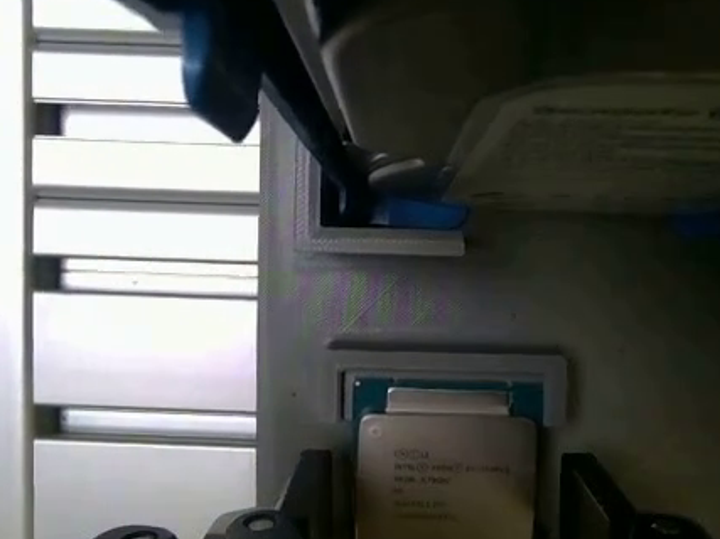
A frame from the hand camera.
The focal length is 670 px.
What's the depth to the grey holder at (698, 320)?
16 cm

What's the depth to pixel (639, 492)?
16 cm

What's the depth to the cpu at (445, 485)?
15 cm

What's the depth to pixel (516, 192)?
12 cm

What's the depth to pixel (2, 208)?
18 cm

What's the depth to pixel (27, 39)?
17 cm

